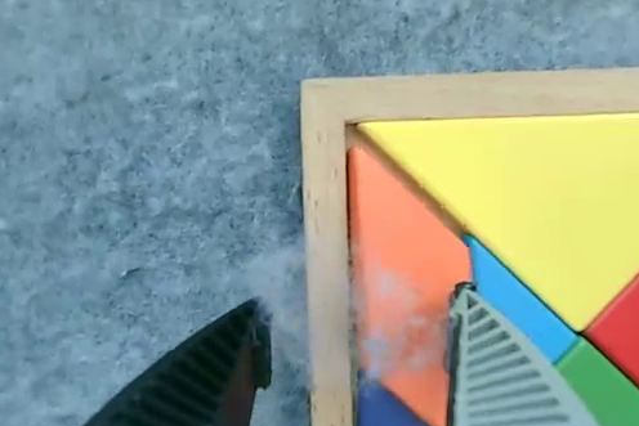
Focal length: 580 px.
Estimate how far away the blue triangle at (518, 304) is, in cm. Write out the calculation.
Physical size ≈ 3.0 cm
Endpoints: (472, 260), (566, 350)
Size in pixels = sqrt((566 - 472)^2 + (350 - 260)^2) = 130 px
Distance from the camera = focal length * physical size / size in pixels = 580 * 3.0 / 130 = 13.4 cm
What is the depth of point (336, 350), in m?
0.13
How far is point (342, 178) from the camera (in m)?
0.13
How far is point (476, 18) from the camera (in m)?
0.13
